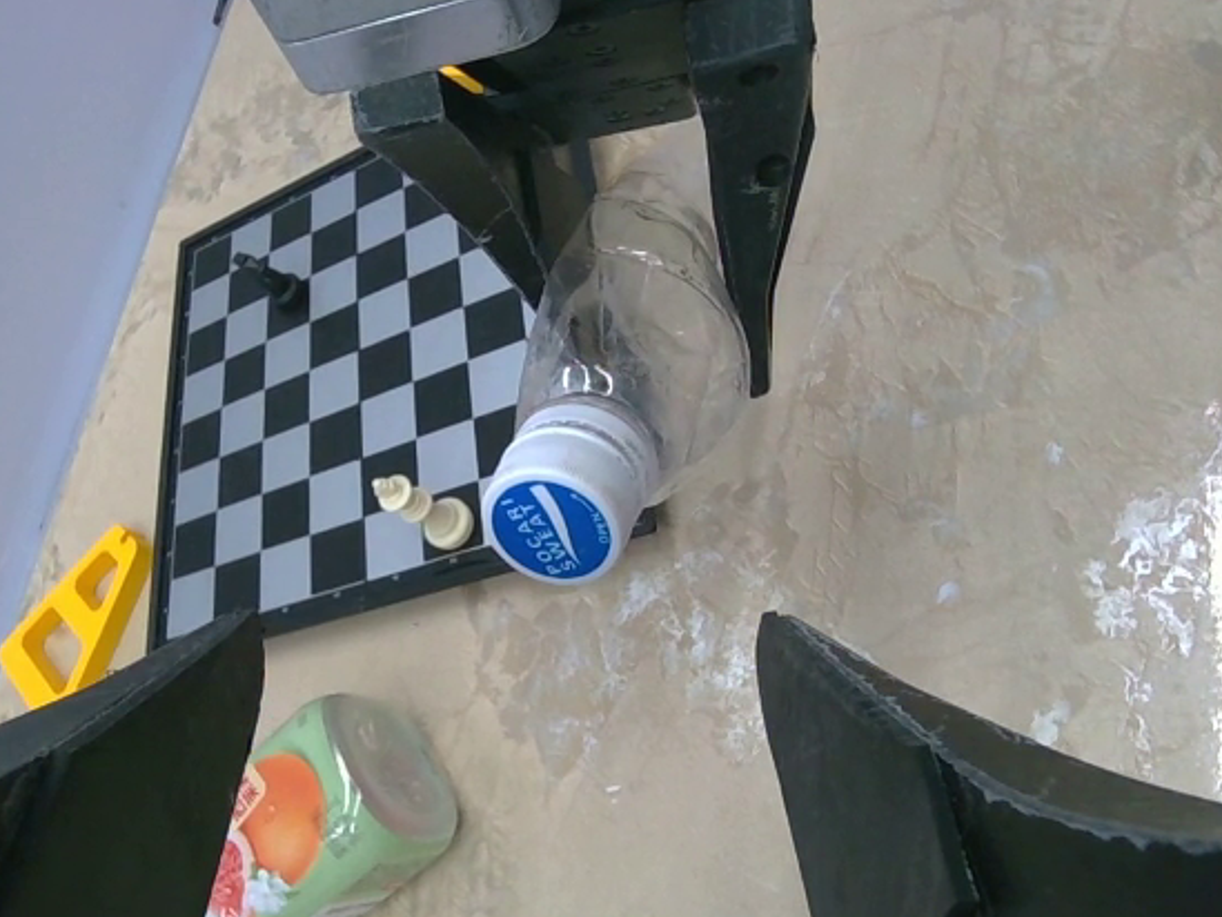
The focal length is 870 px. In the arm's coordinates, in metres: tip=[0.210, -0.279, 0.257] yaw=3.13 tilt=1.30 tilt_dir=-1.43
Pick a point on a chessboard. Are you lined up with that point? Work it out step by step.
Chessboard: pixel (390, 377)
Where the gripper would land if lowered straight down: (814, 772)
Offset right in the picture ≈ -0.203 m
Offset up in the picture ≈ 0.220 m
Picture right, in the arm's axes = (cos(yaw), sin(yaw)) = (cos(3.13), sin(3.13)) = (-1.000, 0.012)
Picture up, in the arm's axes = (-sin(yaw), cos(yaw)) = (-0.012, -1.000)
Move = offset right · picture right + offset up · picture up = -0.203 · (-1.000, 0.012) + 0.220 · (-0.012, -1.000) = (0.200, -0.222) m
Target = tip + move = (0.210, -0.279) + (0.200, -0.222) = (0.410, -0.501) m
Length of the move = √(0.200² + (-0.222)²) = 0.299 m
Lined up (within 0.02 m)? 0.299 ≥ 0.02, so no
